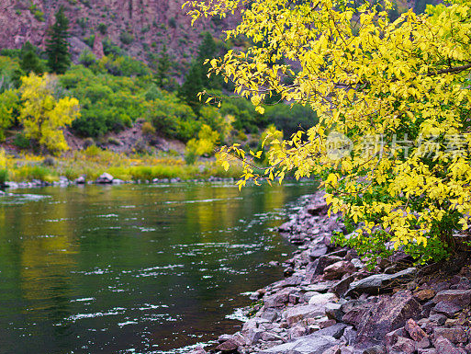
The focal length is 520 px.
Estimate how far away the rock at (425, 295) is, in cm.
687.1
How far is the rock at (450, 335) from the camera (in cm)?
557.0
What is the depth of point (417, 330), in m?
5.859
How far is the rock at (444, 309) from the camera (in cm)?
627.7
